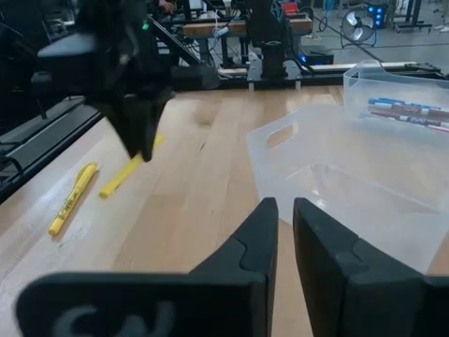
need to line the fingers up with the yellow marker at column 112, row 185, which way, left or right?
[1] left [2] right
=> [1]
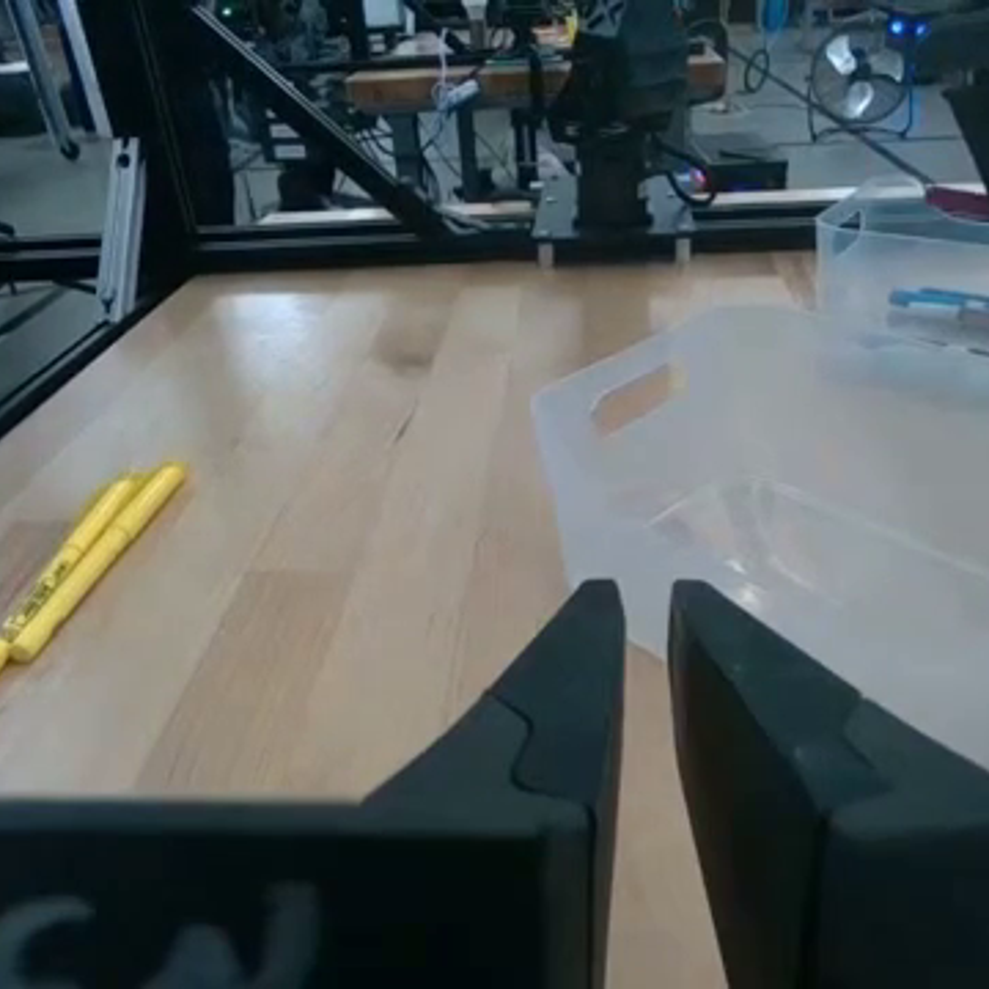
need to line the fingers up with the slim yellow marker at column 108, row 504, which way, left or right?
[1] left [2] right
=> [1]
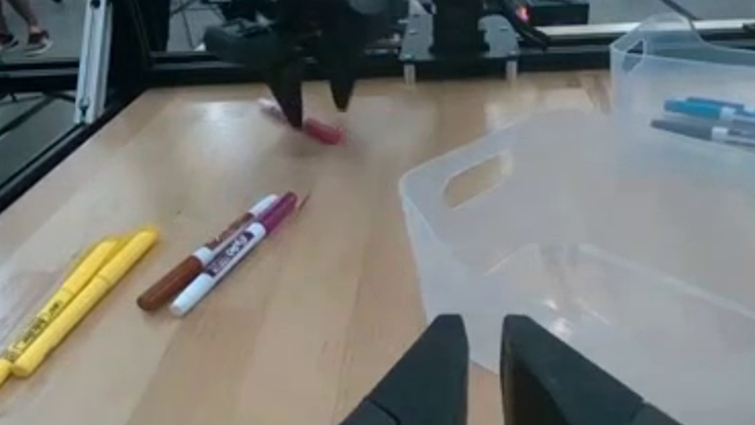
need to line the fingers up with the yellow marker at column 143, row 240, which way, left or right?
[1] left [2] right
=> [1]
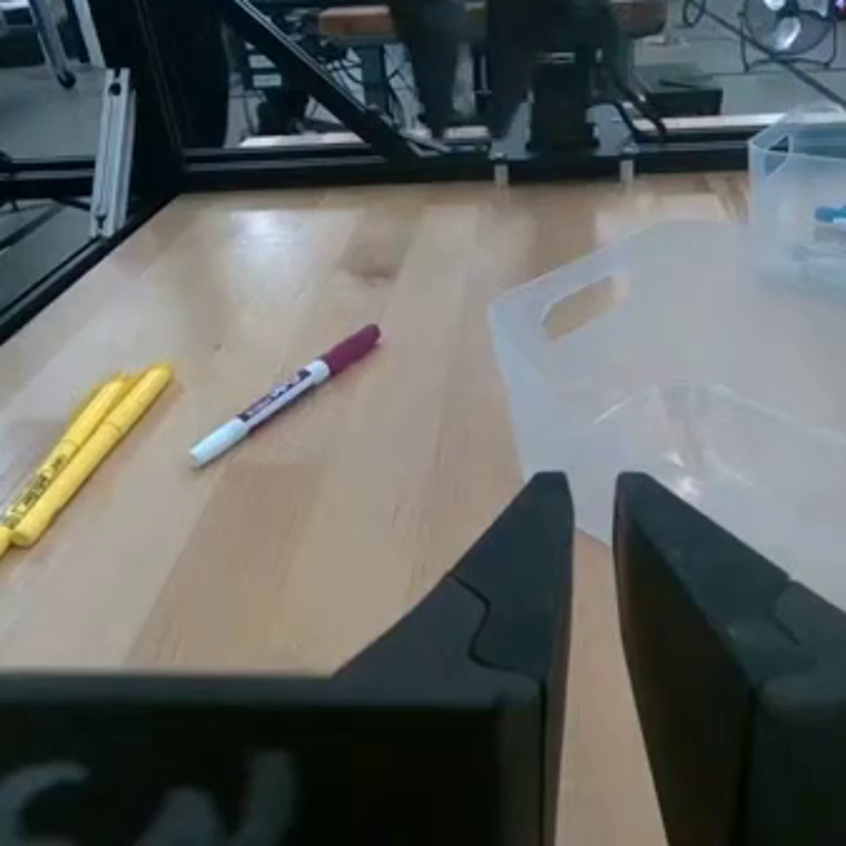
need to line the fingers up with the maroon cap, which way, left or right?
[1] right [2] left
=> [2]
